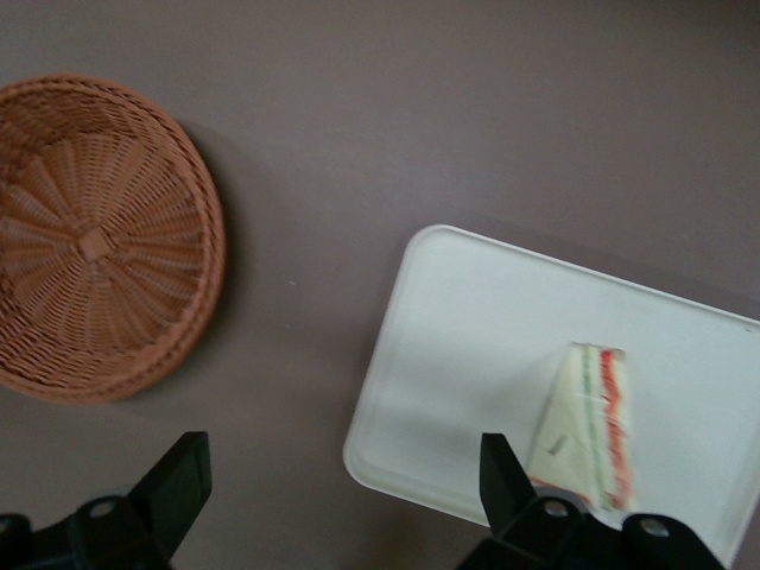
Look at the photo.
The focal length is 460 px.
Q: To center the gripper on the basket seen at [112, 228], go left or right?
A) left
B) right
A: A
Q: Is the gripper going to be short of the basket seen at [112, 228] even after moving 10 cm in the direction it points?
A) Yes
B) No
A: A
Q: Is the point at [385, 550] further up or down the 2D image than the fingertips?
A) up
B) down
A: B
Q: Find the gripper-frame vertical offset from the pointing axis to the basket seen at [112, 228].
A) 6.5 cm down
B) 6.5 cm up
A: B
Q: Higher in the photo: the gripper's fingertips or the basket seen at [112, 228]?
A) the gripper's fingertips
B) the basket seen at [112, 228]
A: B
